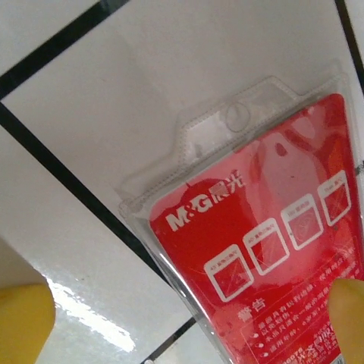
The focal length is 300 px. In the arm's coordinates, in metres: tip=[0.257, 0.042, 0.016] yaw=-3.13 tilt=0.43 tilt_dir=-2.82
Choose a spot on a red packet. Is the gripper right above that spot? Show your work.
Red packet: pixel (267, 228)
Spot straight below the gripper: (183, 288)
Offset right in the picture ~ 0.030 m
Offset up in the picture ~ 0.016 m
Picture right, in the arm's axes = (cos(yaw), sin(yaw)) = (cos(-3.13), sin(-3.13)) = (-1.000, -0.012)
Picture up, in the arm's axes = (-sin(yaw), cos(yaw)) = (0.012, -1.000)
Move = offset right * picture right + offset up * picture up = 0.030 * (-1.000, -0.012) + 0.016 * (0.012, -1.000) = (-0.030, -0.016) m
Goal = tip + move = (0.257, 0.042) + (-0.030, -0.016) = (0.227, 0.026) m
Length of the move = sqrt((-0.030)**2 + (-0.016)**2) = 0.034 m
Lined up (within 0.02 m)? 0.034 >= 0.02, so no
